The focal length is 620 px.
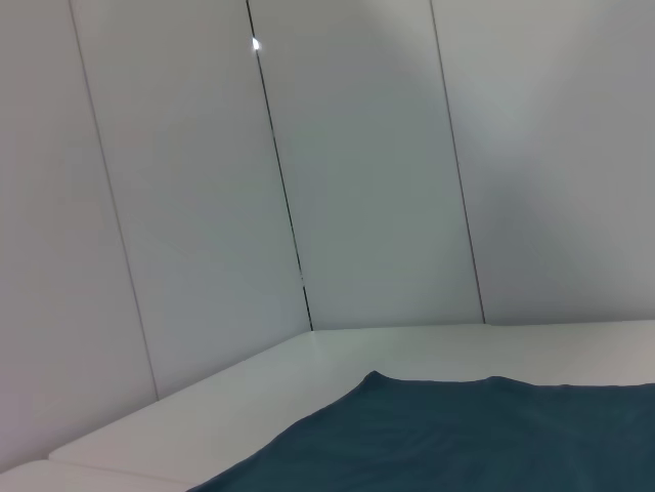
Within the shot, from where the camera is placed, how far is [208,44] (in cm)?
115.0

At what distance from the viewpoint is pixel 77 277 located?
0.923 metres

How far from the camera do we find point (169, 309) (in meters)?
1.044

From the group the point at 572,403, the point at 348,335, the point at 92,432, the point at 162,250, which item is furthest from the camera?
the point at 348,335

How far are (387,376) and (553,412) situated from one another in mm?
253

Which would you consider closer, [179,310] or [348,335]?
[179,310]

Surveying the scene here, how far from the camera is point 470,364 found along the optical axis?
86.2cm

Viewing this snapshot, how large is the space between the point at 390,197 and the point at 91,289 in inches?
20.74

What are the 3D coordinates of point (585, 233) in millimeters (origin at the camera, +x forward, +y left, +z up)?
(936, -378, 23)

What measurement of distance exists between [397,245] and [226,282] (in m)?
0.323

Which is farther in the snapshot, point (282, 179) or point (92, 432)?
point (282, 179)

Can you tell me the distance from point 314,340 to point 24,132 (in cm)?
61.2

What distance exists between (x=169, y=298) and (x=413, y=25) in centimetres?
60.9

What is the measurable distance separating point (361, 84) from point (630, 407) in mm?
711

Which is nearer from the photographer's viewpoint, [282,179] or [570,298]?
[570,298]

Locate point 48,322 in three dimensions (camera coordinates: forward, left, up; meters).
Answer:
(0.885, 0.402, -0.104)

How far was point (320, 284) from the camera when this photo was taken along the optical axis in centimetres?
127.5

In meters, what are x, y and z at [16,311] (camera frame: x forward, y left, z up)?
(0.851, 0.430, -0.085)

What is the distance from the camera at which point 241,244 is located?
1.180 meters

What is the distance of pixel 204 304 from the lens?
110.2 centimetres

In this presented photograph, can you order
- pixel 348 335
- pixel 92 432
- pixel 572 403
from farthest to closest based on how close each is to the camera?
pixel 348 335, pixel 92 432, pixel 572 403

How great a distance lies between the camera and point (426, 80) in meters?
1.035

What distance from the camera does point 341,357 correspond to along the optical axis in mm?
1038
